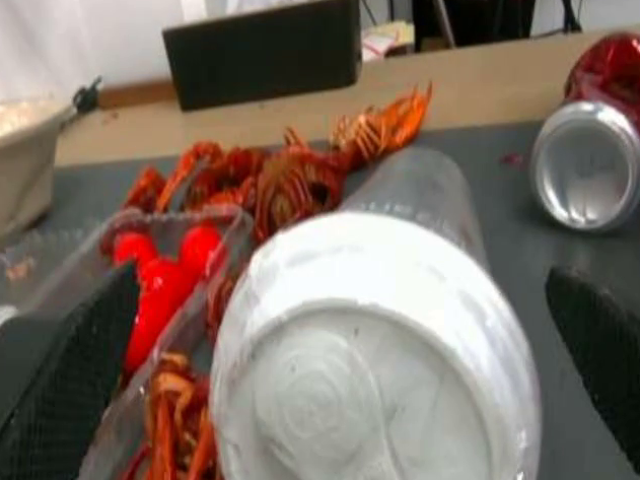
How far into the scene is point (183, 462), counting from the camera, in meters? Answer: 0.181
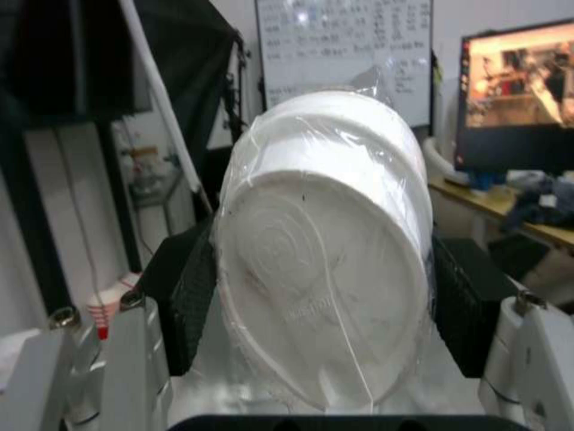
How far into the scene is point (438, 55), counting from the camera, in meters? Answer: 2.558
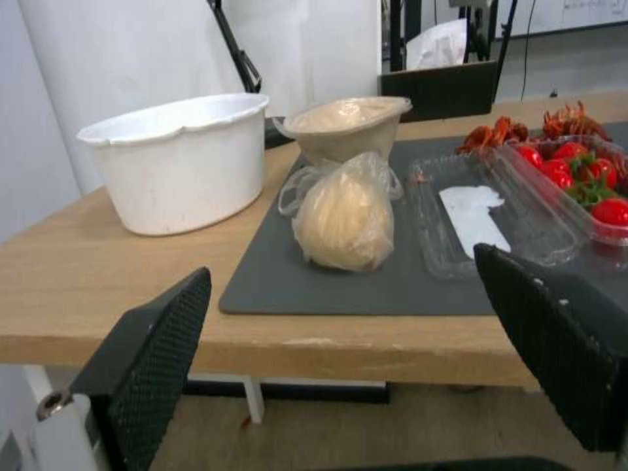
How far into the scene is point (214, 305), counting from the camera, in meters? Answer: 0.259
